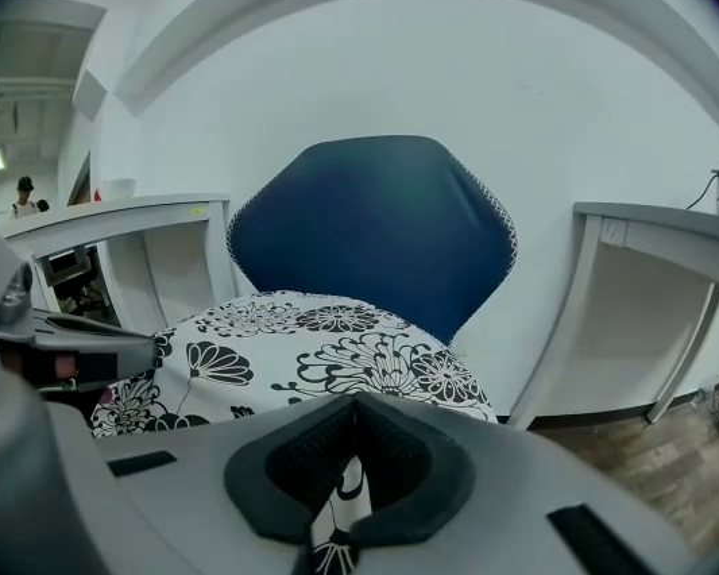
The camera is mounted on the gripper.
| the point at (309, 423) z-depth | 6.9 cm. |
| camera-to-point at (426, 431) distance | 6.2 cm. |
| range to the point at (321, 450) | 7.0 cm. |
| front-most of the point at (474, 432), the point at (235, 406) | The point at (474, 432). |
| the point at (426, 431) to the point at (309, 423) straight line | 4.4 cm. |
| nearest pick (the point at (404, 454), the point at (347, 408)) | The point at (404, 454). |
